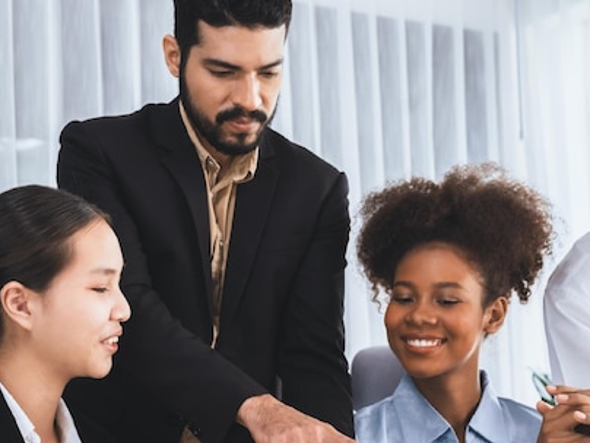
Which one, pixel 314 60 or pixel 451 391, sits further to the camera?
pixel 314 60

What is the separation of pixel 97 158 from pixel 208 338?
33 centimetres

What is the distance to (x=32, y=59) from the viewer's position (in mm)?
2986

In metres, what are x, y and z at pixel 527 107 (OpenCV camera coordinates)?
(0.81, -0.40, 3.93)

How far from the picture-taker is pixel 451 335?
1.84 metres

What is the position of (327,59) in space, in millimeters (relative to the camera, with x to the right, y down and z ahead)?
(104, -516, 3582)

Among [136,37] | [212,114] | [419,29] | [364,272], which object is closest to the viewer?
[212,114]

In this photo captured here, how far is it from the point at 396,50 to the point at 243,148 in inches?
84.2

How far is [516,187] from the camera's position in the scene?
7.00 ft

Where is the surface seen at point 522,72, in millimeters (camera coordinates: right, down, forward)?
(792, -520, 3951)

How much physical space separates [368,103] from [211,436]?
89.6 inches

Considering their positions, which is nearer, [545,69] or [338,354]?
[338,354]

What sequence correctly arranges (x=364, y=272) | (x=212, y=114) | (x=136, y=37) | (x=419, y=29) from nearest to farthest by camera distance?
(x=212, y=114)
(x=364, y=272)
(x=136, y=37)
(x=419, y=29)

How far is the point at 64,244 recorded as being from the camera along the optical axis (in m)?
1.52

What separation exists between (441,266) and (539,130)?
6.87 ft

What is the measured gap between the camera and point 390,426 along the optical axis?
6.13 ft

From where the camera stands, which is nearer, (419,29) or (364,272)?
(364,272)

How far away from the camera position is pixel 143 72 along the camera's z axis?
3174mm

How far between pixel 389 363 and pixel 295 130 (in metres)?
1.52

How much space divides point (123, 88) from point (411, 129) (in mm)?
1081

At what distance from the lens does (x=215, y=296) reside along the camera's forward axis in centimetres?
174

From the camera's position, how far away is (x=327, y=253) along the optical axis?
1824mm

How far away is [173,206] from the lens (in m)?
1.72
